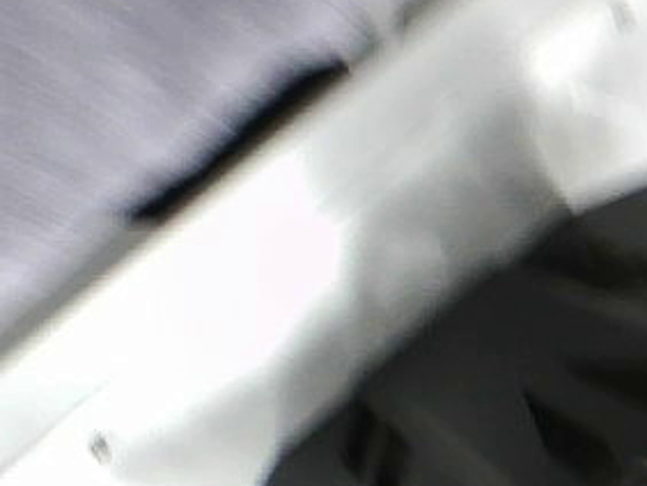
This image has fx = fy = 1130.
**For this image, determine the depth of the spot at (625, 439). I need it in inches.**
13.6

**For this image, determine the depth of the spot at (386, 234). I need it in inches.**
19.5

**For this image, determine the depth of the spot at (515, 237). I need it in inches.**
20.8

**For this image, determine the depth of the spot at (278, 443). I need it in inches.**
20.8

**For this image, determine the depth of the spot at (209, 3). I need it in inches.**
7.8

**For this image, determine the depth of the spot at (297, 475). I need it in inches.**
18.9

